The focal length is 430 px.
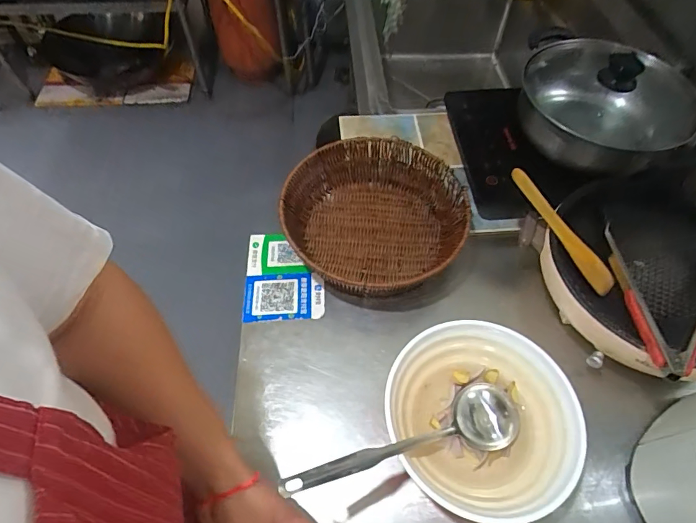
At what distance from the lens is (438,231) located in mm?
706

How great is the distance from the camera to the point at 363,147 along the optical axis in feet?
2.42

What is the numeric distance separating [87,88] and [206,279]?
100.5 centimetres

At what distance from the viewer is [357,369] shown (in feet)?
1.92

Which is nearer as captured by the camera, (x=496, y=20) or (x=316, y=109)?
(x=496, y=20)

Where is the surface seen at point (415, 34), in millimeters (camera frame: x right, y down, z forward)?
(174, -581, 1109)

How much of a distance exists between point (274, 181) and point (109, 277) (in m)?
1.68

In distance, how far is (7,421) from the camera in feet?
0.58

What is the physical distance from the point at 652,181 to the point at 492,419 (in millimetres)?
416

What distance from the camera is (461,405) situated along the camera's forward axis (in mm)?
511

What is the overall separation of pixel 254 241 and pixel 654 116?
649 millimetres

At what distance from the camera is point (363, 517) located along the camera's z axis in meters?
0.49

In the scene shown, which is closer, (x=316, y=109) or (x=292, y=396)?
(x=292, y=396)

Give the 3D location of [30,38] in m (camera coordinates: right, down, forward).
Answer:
(-1.429, -1.004, 1.949)

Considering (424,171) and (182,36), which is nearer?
(424,171)

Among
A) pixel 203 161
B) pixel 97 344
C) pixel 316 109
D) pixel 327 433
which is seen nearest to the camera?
pixel 97 344

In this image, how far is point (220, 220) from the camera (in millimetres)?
2136

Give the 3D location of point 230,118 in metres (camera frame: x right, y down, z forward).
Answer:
(-0.536, -0.652, 1.973)

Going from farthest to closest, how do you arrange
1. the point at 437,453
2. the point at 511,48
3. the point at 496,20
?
the point at 511,48
the point at 496,20
the point at 437,453

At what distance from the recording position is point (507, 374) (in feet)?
1.74

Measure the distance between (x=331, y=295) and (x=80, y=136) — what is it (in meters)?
1.95

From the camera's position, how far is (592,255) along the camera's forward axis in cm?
58.4

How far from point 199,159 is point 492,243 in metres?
1.72
